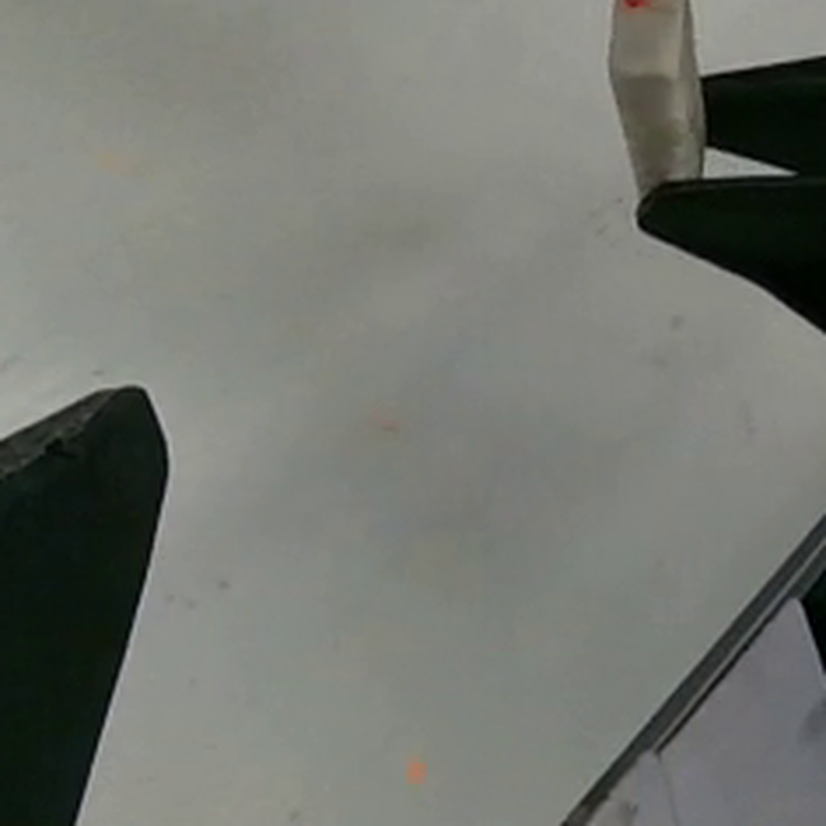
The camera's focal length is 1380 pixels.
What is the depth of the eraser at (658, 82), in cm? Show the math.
True size ≈ 1.6 cm
Endpoints: (610, 89), (700, 77)
Size in pixels = √((700 - 610)² + (89 - 77)²) = 91 px
Distance = focal length · true size / size in pixels = 1380 · 1.6 / 91 = 24.3 cm
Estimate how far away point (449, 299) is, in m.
0.40
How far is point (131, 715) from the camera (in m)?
0.32
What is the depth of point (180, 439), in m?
0.34
